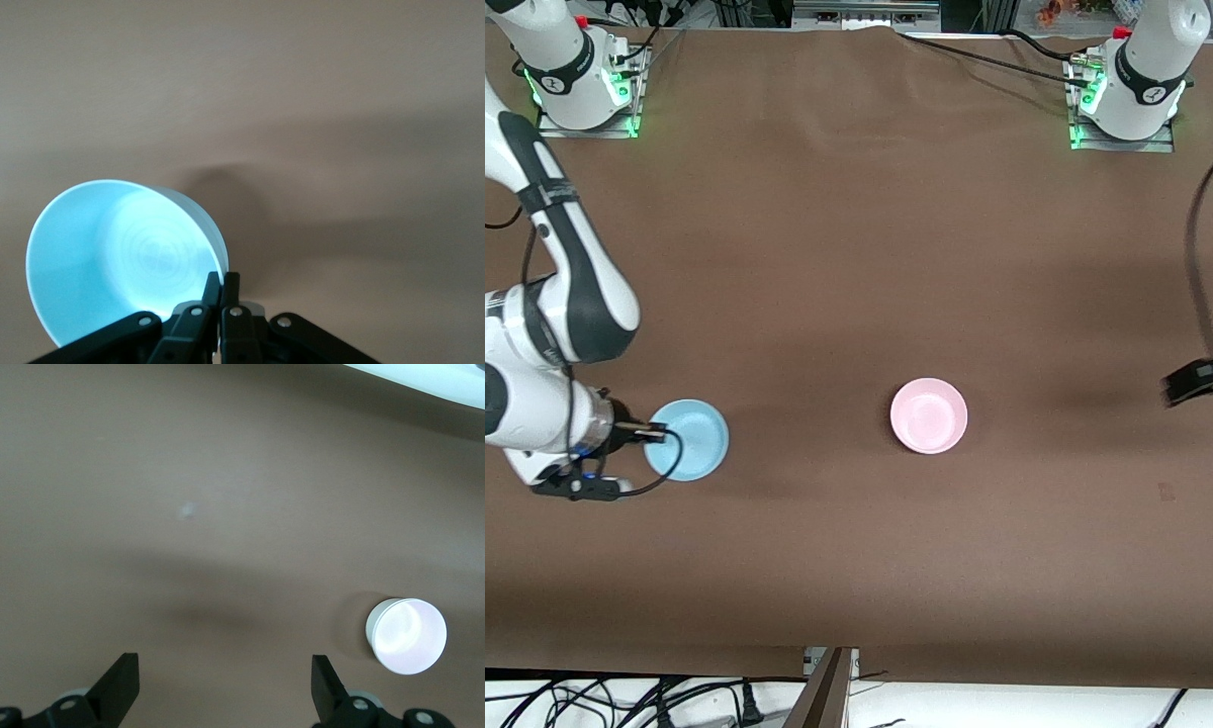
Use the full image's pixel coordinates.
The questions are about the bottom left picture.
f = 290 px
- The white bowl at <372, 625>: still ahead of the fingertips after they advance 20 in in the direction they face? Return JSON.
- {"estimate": false}
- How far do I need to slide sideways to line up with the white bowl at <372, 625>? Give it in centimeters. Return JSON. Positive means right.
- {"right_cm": 22}
